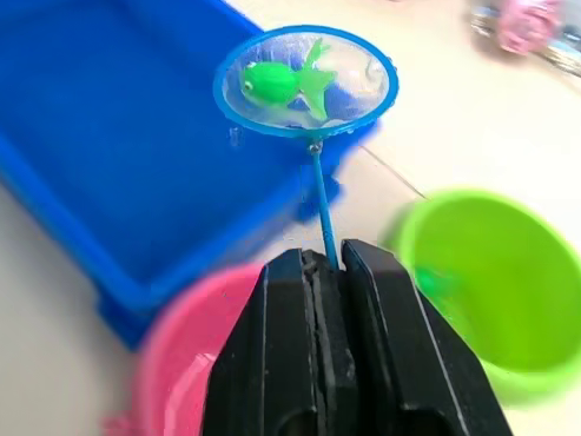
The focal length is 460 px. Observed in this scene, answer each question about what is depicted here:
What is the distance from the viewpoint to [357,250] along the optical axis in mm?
81

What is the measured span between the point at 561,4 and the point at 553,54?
0.195ft

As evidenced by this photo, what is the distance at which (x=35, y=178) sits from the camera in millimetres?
219

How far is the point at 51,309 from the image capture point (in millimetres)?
271

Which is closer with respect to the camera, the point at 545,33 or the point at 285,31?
the point at 285,31

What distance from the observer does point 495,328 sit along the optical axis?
28.1 cm

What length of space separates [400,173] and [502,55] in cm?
25.5

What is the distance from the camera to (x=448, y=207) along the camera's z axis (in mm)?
257

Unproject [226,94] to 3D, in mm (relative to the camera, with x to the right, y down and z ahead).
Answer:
(-26, -50, 187)

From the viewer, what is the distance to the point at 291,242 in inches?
12.07

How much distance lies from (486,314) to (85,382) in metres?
0.240

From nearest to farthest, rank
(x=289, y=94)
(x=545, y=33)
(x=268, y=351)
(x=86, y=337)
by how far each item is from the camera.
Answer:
(x=268, y=351) → (x=289, y=94) → (x=86, y=337) → (x=545, y=33)

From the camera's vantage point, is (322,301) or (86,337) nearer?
(322,301)

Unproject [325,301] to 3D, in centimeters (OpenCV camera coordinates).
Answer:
(0.5, 1.3, 7.1)

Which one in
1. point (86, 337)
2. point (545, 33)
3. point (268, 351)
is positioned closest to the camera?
point (268, 351)

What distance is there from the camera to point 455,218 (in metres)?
0.266

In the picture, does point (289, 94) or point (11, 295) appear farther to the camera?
point (11, 295)

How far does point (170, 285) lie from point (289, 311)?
0.146 meters

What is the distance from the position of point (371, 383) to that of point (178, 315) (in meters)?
0.154

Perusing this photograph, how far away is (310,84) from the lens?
0.189m

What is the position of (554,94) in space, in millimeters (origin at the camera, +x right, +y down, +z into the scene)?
(294, -137, 503)

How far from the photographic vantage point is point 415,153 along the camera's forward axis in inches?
16.03

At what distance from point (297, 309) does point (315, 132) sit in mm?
118
